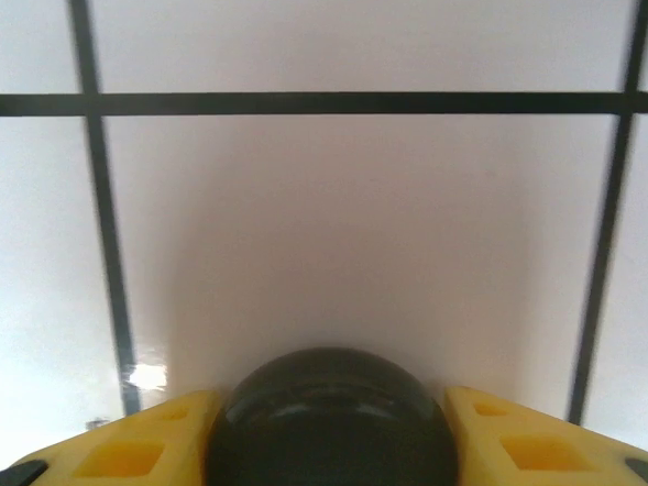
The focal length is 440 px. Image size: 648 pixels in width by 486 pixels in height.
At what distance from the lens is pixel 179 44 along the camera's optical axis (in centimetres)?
7.8

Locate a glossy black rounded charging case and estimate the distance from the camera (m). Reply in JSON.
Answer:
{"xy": [330, 438], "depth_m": 0.075}

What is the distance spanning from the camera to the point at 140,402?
0.312ft

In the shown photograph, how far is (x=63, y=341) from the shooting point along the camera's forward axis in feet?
0.301

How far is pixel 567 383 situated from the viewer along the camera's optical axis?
95mm

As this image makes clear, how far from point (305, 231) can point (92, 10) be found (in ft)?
0.179

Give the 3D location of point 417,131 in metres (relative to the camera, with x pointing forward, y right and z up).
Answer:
(0.082, 0.018, 0.021)

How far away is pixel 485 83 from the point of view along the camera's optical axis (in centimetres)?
8.0

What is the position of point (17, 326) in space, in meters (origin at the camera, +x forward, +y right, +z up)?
(0.091, -0.065, -0.018)

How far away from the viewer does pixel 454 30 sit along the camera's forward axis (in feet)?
0.256

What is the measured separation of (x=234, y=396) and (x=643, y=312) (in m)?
0.086

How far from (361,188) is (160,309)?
48mm

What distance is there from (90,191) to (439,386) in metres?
0.083

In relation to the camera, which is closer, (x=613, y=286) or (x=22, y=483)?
(x=22, y=483)

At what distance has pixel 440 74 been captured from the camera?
0.080m

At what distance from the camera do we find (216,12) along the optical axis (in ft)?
0.253

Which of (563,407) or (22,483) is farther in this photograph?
(563,407)

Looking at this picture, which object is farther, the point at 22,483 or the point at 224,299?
the point at 224,299
